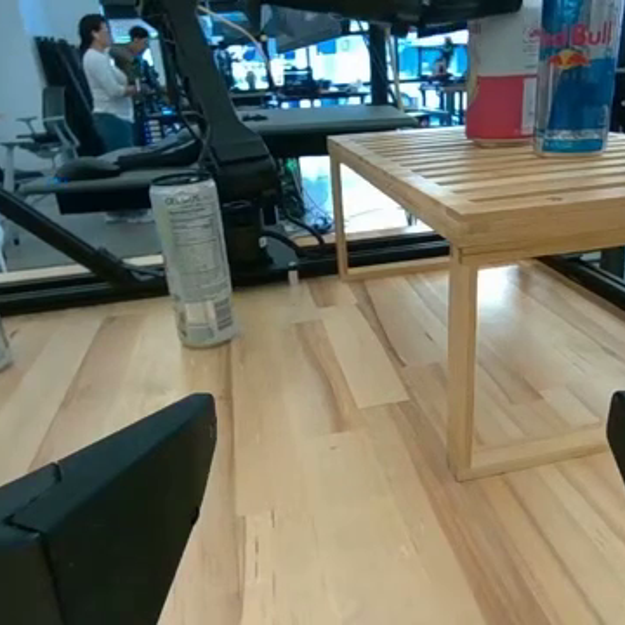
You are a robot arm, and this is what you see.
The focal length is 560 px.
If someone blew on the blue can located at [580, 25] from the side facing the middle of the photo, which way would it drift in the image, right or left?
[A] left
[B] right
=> B
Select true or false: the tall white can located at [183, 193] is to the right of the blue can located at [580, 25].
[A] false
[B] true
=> A
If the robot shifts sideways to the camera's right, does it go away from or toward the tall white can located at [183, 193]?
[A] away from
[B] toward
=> A
